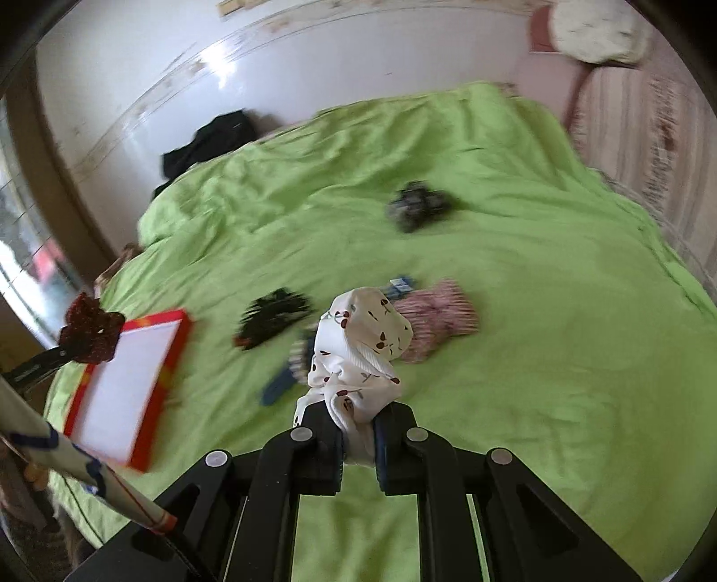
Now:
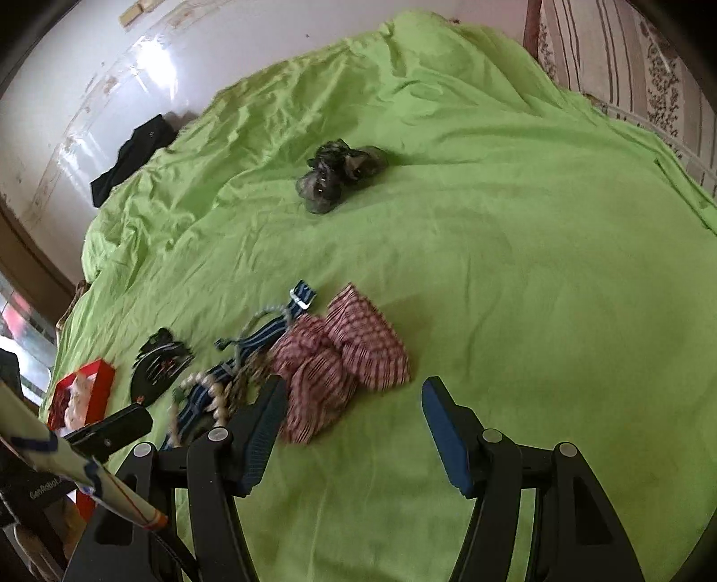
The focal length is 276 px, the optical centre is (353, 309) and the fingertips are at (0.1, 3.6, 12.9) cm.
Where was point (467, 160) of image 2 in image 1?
[508, 215]
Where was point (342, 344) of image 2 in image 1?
[442, 307]
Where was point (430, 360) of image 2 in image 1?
[490, 323]
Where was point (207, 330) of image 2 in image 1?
[322, 295]
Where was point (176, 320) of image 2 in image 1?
[280, 287]
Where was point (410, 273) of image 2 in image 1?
[472, 280]
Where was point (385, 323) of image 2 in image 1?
[467, 299]
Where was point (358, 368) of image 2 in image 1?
[452, 320]
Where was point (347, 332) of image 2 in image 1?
[445, 301]
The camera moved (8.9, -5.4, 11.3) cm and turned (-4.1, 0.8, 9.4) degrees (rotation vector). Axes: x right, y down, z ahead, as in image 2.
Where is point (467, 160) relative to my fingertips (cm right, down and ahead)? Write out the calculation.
In image 1: (508, 215)
Lens distortion: too large to triangulate
Estimated depth ≈ 23.5 cm
Right of the camera ≈ 11.6 cm
Down from the camera ≈ -15.2 cm
Offset = (right, down, depth) - fingertips = (11.6, -15.2, 23.5) - (0.1, 3.6, 12.9) = (11.5, -18.8, 10.6) cm
Between the fingers? no
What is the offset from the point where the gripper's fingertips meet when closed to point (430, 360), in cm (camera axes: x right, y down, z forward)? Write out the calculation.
In image 1: (490, 323)
Lens distortion: small
Corrected for the turn = (490, 323) rotated by (4.1, -0.8, -9.4) degrees = (484, 281)
Parallax in y = 281 - 360 = -79 px
Pixels from centre = 281 - 309 = -28 px
Depth = (focal length * move down - pixels from centre * move ahead) / parallax = (276 * (-5.4) - (-28) * 11.3) / (-79) = (-1490.4 - (-316.4)) / (-79) = -1174 / (-79) = 14.9 cm
Right of the camera ≈ 4.3 cm
Down from the camera ≈ 2.8 cm
Offset = (right, down, depth) - fingertips = (4.3, 2.8, 14.9) - (0.1, 3.6, 12.9) = (4.2, -0.8, 2.0) cm
Between the fingers? no
